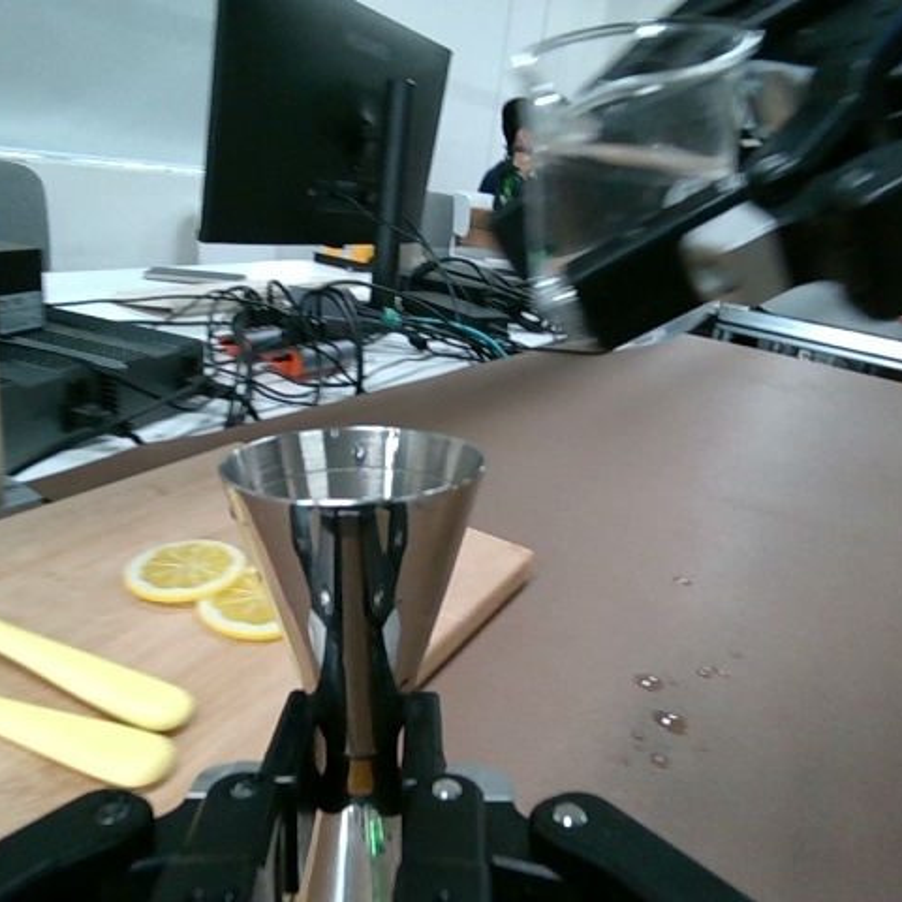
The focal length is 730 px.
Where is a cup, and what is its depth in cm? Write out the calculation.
Pixel: (637, 113)
Endpoints: (527, 185), (735, 167)
Size in the image = sqrt((735 - 527)**2 + (185 - 167)**2) = 209 px
Actual size ~ 5.2 cm
Distance = focal length * actual size / size in the image = 730 * 5.2 / 209 = 18.2 cm
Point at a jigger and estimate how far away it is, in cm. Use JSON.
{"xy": [354, 515], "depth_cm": 10.6}
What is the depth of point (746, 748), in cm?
32.8
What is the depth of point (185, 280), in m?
1.216
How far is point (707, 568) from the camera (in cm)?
49.0
